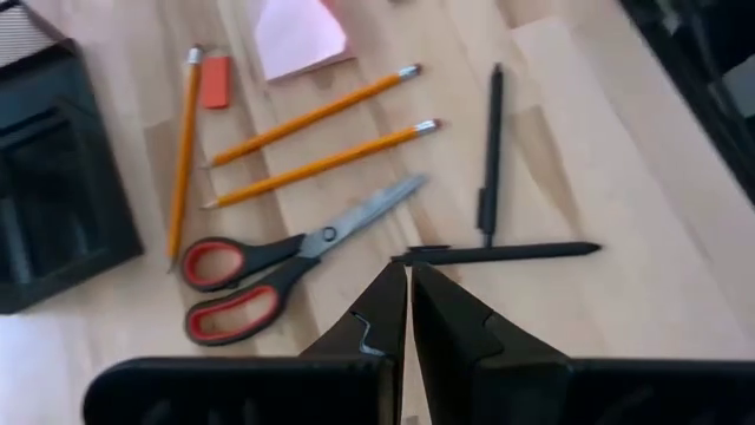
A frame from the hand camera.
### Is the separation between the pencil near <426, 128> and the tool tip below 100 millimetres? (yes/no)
No

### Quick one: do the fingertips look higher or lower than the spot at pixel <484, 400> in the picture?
In the picture, the fingertips appear higher than the spot at pixel <484, 400>.

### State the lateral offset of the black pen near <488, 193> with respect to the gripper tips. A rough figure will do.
In the left-right direction, the black pen near <488, 193> is displaced from the claw by 66 millimetres to the right.

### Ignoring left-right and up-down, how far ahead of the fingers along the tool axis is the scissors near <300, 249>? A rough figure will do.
The approach depth from the fingertips to the scissors near <300, 249> is about 147 millimetres.

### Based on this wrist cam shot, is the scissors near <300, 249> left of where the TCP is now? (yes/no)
Yes

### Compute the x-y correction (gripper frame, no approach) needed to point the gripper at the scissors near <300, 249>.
To center the scissors near <300, 249> on the tool axis, the gripper moves 67 millimetres to the left and 58 millimetres down.

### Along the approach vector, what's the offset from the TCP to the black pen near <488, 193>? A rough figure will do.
Looking down the gripper's axis, the fingertips are behind the black pen near <488, 193> by 163 millimetres.

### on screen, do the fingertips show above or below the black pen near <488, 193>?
The fingertips appear below the black pen near <488, 193> in the photo.

